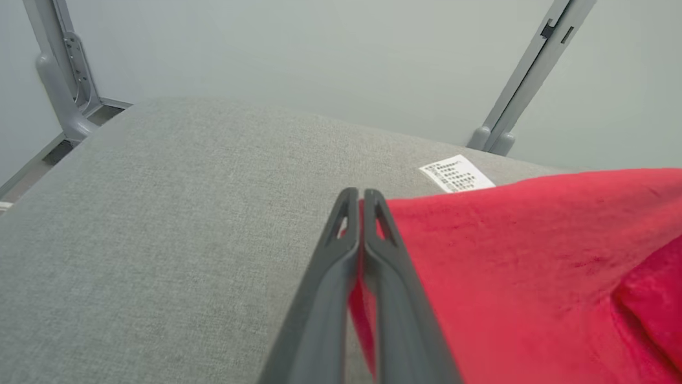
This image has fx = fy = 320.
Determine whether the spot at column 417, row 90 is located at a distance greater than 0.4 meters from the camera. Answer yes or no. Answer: yes
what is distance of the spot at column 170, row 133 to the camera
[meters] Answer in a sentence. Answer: The spot at column 170, row 133 appears at a camera distance of 0.331 meters.
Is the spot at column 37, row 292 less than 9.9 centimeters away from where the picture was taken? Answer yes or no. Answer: no
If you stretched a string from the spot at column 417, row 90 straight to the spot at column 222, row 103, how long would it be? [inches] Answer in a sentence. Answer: The Euclidean distance from the spot at column 417, row 90 to the spot at column 222, row 103 measures 18.6 inches.
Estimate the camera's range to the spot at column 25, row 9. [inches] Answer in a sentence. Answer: The camera sees the spot at column 25, row 9 at a depth of 20.1 inches.
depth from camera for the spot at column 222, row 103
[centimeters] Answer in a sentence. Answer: In this image, the depth of the spot at column 222, row 103 is roughly 39.4 centimeters.
